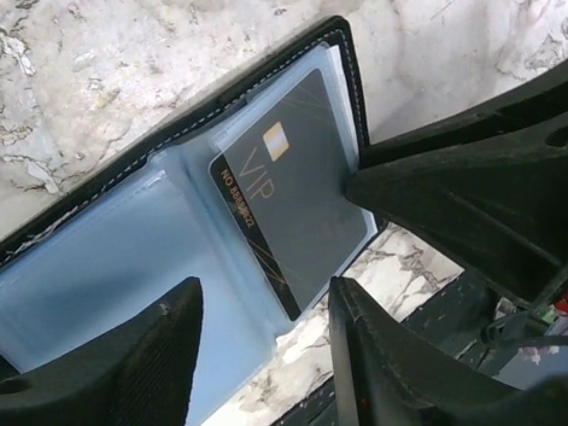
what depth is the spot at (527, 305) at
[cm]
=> The depth is 18.3 centimeters.
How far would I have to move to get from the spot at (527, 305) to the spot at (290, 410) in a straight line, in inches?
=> I'd say 4.8 inches.
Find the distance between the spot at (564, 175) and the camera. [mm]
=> Estimated at 159 millimeters.
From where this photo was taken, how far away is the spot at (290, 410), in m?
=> Looks like 0.248 meters.
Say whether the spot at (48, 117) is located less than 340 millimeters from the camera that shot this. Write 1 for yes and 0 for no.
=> 1
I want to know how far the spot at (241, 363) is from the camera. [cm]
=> Its depth is about 20.1 centimeters.
